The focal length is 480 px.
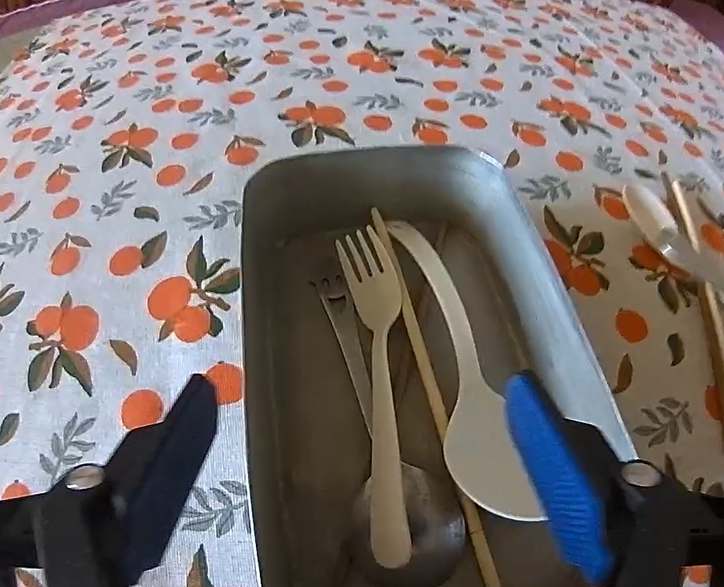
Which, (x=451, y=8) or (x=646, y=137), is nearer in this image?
(x=646, y=137)

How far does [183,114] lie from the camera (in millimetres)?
338

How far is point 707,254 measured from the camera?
0.262 meters

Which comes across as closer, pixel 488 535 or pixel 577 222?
pixel 488 535

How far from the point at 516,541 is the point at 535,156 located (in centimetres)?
25.1

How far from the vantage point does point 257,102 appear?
34.6 centimetres

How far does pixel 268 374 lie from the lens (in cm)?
20.9

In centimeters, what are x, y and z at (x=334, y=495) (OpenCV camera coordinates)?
(-1.1, 8.1, 18.1)

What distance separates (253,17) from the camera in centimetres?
45.7

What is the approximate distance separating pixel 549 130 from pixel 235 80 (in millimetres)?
262

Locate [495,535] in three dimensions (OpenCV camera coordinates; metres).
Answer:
(0.053, 0.098, 0.171)

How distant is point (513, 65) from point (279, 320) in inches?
13.20

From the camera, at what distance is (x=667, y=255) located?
0.832ft

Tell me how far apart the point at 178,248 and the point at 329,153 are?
103mm

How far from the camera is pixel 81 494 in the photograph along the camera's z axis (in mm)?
67

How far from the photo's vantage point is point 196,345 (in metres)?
0.221

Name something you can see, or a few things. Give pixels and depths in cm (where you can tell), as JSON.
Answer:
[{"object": "metal tray", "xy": [256, 318]}, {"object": "white fork", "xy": [377, 349], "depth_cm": 21.0}]

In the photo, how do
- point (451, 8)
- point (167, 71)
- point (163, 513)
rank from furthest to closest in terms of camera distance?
1. point (451, 8)
2. point (167, 71)
3. point (163, 513)
